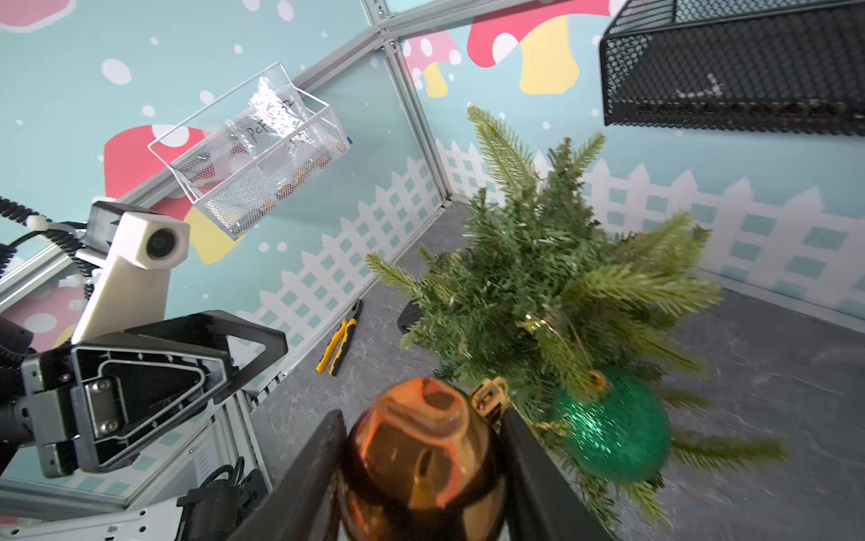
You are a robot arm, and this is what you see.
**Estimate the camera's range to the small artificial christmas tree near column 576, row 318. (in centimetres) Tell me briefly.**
18.7 centimetres or so.

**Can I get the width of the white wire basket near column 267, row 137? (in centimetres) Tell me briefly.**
25.6 centimetres wide.

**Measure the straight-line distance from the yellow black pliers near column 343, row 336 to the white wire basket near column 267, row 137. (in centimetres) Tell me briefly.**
About 40.8 centimetres apart.

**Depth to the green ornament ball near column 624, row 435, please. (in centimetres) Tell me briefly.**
Close to 15.7 centimetres.

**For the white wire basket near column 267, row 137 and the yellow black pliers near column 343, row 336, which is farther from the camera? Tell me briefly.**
That's the yellow black pliers.

